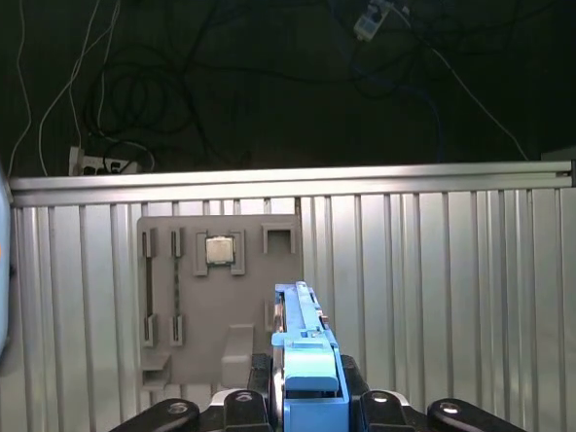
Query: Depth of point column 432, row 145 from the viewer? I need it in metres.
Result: Looks like 1.37 metres.
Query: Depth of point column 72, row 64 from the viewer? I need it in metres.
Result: Looks like 1.29 metres.
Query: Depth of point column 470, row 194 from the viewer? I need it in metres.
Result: Looks like 0.52 metres.
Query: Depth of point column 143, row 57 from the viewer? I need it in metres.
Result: Looks like 1.30 metres.
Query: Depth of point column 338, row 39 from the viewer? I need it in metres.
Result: Looks like 1.34 metres.
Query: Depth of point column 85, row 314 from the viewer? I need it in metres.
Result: Looks like 0.49 metres.
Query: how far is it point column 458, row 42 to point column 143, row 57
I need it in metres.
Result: 1.11 metres
